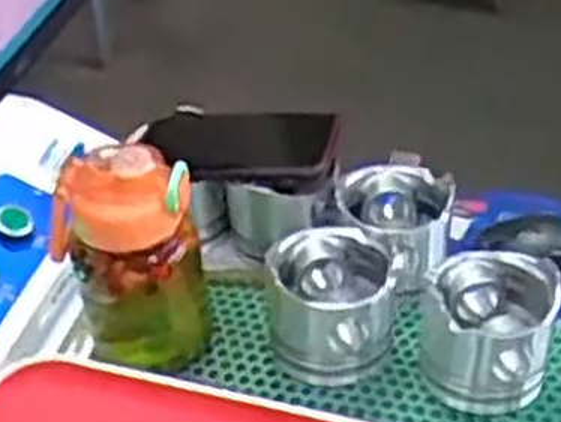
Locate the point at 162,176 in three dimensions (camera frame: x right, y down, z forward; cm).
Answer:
(-7.7, -2.2, 71.8)

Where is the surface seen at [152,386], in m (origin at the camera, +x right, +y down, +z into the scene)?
(-0.032, 0.044, 0.270)

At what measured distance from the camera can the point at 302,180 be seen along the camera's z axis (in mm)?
857

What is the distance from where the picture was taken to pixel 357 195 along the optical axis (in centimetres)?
89.2

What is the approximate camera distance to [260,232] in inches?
34.65

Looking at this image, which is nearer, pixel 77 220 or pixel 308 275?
pixel 77 220

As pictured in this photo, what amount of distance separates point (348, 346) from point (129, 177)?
7.76 inches

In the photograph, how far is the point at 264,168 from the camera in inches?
33.67

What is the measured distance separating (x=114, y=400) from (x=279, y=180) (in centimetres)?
59.1

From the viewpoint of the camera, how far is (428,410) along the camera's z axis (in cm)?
76.9

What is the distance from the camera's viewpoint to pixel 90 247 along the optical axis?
0.728 meters

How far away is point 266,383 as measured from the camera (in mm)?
801

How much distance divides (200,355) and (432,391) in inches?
7.05

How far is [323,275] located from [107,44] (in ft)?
5.837

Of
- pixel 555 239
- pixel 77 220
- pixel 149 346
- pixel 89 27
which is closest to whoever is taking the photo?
pixel 77 220

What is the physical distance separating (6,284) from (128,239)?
0.571 feet

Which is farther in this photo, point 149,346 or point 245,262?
point 245,262

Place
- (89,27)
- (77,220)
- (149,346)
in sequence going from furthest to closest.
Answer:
(89,27), (149,346), (77,220)

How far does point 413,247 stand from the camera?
82.1cm

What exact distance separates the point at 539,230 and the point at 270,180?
0.232 metres

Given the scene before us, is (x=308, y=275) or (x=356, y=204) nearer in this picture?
(x=308, y=275)

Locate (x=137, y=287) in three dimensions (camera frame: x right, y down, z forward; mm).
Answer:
(-97, 52, 737)

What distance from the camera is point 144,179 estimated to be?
28.16 inches
